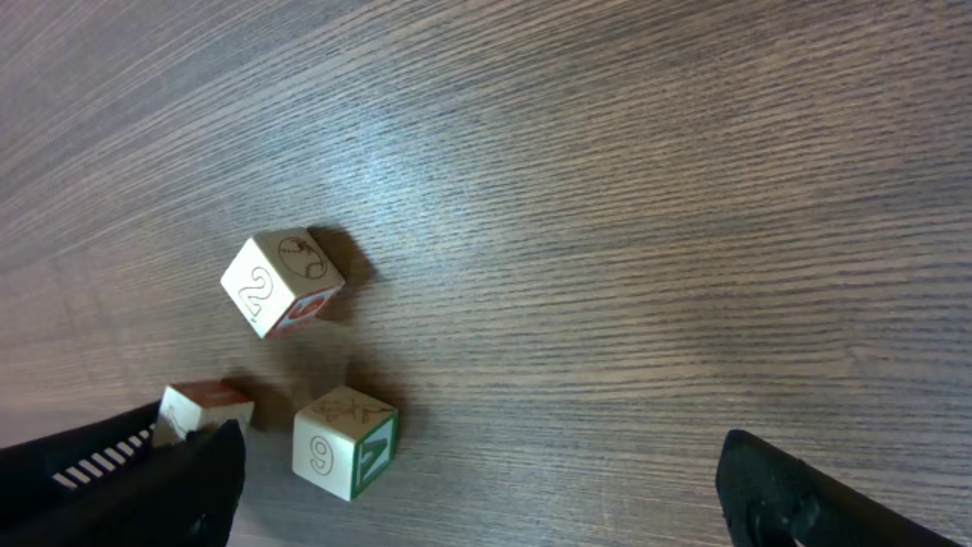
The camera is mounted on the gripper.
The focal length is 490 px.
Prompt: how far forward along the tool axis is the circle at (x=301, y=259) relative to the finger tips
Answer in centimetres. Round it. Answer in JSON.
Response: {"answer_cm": 11}

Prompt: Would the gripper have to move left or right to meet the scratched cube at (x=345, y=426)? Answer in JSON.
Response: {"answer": "left"}

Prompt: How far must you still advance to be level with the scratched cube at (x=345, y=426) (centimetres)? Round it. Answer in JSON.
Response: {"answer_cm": 8}

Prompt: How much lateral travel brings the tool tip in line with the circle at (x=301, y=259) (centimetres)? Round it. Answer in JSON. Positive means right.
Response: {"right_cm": -7}

